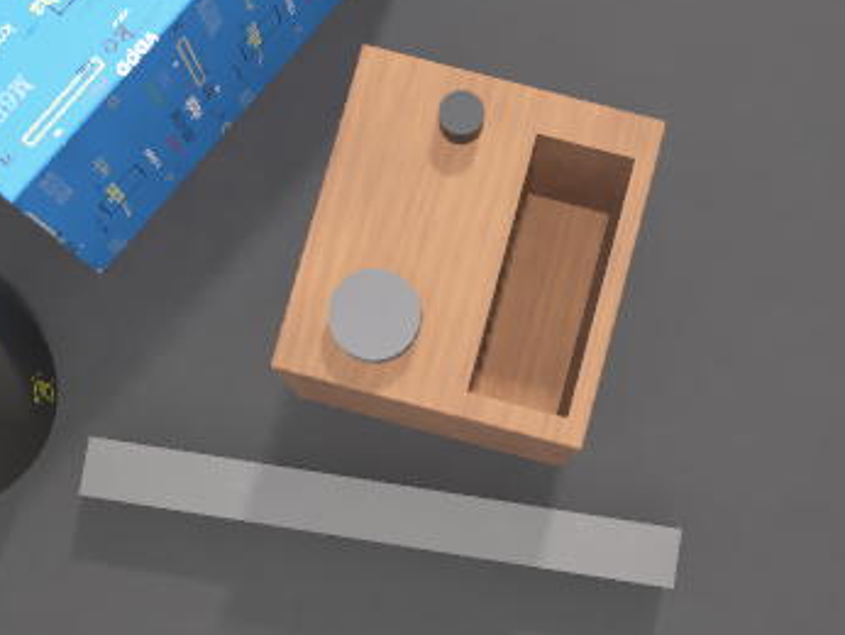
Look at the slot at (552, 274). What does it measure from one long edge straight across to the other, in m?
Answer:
roughly 0.033 m
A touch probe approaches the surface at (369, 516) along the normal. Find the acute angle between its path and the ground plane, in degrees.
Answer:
roughly 90 degrees
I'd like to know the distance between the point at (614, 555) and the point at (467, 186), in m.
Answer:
roughly 0.139 m
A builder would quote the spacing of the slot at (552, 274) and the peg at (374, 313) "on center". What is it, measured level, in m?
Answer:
roughly 0.058 m
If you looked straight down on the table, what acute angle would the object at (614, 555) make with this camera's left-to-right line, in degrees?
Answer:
roughly 9 degrees
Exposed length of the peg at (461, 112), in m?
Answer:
roughly 0.009 m
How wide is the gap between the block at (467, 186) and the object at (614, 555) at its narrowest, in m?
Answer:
roughly 0.017 m
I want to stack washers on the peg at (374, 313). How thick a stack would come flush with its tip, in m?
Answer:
roughly 0.008 m
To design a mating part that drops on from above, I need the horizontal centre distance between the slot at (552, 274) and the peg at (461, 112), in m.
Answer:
roughly 0.057 m
